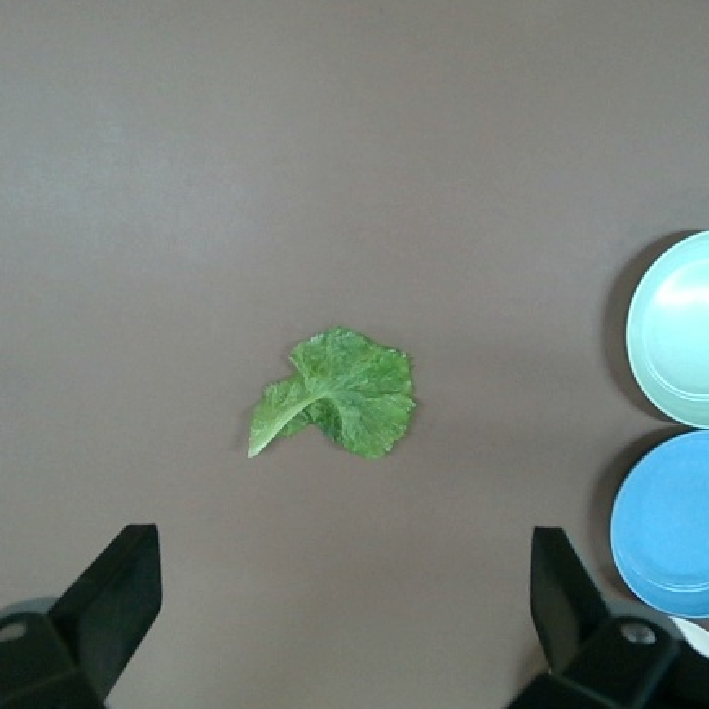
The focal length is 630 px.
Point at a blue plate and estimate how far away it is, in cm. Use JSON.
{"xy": [703, 514], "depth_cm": 65.5}
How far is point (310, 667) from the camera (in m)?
0.647
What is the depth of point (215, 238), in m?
0.598
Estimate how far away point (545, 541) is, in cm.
14.2
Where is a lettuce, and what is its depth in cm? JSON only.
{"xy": [349, 387], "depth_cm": 61.0}
